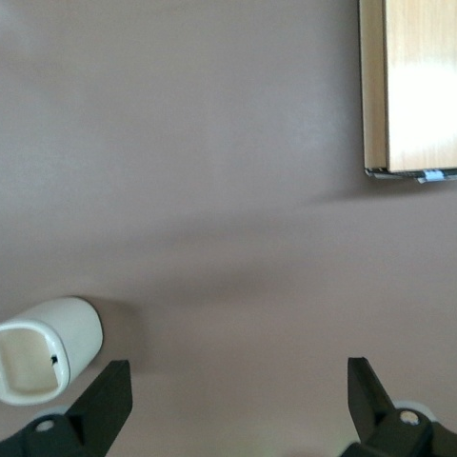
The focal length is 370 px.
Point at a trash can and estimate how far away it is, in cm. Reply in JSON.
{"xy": [26, 361], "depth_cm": 56.7}
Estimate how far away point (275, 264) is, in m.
0.63
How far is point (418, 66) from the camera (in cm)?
42.4
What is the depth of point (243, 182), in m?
0.61
